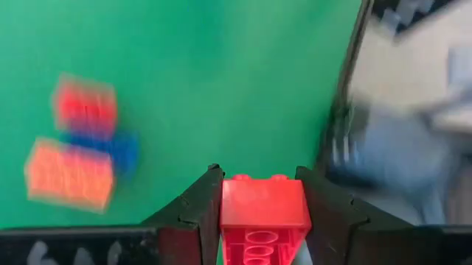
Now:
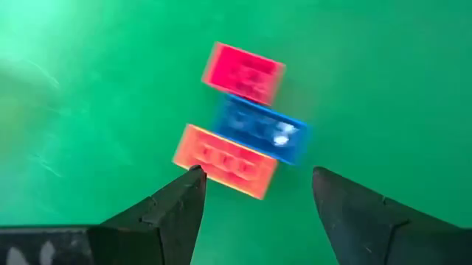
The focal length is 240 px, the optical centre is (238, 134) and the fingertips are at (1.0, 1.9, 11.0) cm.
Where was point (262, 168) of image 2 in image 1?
[104, 181]
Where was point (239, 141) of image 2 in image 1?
[85, 156]
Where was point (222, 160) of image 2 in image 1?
[69, 176]
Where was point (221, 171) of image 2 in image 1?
[68, 186]
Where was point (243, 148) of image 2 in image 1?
[88, 163]
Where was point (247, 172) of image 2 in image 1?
[91, 186]
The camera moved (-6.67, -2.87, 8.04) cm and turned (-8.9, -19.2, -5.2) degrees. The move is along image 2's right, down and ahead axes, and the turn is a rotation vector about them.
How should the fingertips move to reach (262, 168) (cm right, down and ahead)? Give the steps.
Same point in image 1: (104, 181)
Lens distortion: small
Corrected for the turn = (104, 181) rotated by (8.9, 19.2, 5.2) degrees = (195, 132)
Shift in x = 195 - 262 = -67 px
Pixels from centre = 195 - 238 = -43 px
Depth = (focal length × move right - pixels from centre × move ahead) / shift = (240 × (-6.67) - (-43) × 8.04) / (-67) = (-1600.8 - (-345.72)) / (-67) = -1255.08 / (-67) = 18.7 cm
Right of the camera = (x - centre x) × depth / focal length = (262 - 238) × 18.7 / 240 = 1.9 cm
Down from the camera = (y - centre y) × depth / focal length = (168 - 134) × 18.7 / 240 = 2.6 cm
From the fingertips = (right, down, depth) - fingertips = (1.9, 2.6, 18.7) - (1.0, 1.9, 11.0) = (0.9, 0.7, 7.7) cm
Would closing now pinch that exact spot? no
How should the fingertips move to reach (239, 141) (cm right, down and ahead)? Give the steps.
Same point in image 1: (85, 156)
Lens distortion: small
Corrected for the turn = (85, 156) rotated by (8.9, 19.2, 5.2) degrees = (181, 109)
Shift in x = 181 - 239 = -58 px
Pixels from centre = 181 - 238 = -57 px
Depth = (focal length × move right - pixels from centre × move ahead) / shift = (240 × (-6.67) - (-57) × 8.04) / (-58) = (-1600.8 - (-458.28)) / (-58) = -1142.52 / (-58) = 19.7 cm
Right of the camera = (x - centre x) × depth / focal length = (239 - 238) × 19.7 / 240 = 0.1 cm
Down from the camera = (y - centre y) × depth / focal length = (141 - 134) × 19.7 / 240 = 0.6 cm
From the fingertips = (right, down, depth) - fingertips = (0.1, 0.6, 19.7) - (1.0, 1.9, 11.0) = (-0.9, -1.3, 8.7) cm
Would closing now pinch that exact spot? no
